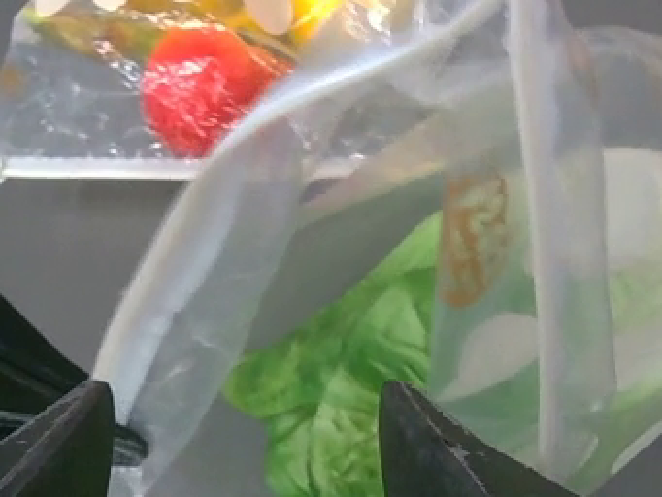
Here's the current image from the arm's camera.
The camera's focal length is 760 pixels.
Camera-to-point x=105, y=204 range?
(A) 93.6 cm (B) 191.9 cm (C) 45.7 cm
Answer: C
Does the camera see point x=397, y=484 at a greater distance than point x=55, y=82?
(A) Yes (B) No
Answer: B
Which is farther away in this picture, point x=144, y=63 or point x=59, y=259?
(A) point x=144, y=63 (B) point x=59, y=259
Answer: B
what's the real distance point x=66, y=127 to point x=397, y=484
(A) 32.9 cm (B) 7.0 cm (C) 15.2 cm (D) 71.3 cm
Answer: A
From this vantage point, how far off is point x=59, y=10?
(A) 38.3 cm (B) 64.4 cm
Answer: A
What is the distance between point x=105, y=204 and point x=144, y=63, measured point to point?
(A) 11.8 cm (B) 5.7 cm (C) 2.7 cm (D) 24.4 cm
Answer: A
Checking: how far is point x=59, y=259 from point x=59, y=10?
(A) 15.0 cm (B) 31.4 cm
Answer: A
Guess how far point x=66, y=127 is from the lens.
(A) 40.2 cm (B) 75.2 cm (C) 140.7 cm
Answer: A
